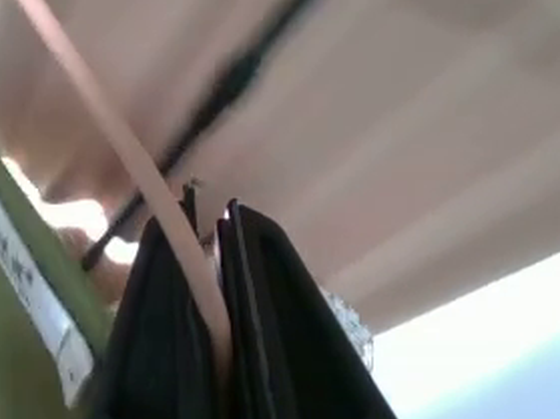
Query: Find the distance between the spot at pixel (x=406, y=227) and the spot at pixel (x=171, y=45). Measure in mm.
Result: About 527 millimeters, straight-line.
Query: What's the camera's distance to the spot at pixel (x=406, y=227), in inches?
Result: The depth is 45.2 inches.
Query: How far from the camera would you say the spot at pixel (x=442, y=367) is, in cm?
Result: It's about 112.2 centimeters away.
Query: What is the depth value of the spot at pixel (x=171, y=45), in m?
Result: 0.823 meters or so.
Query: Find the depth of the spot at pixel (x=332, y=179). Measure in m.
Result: That's 1.046 meters.
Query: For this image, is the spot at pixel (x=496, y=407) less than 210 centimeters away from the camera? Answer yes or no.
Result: yes
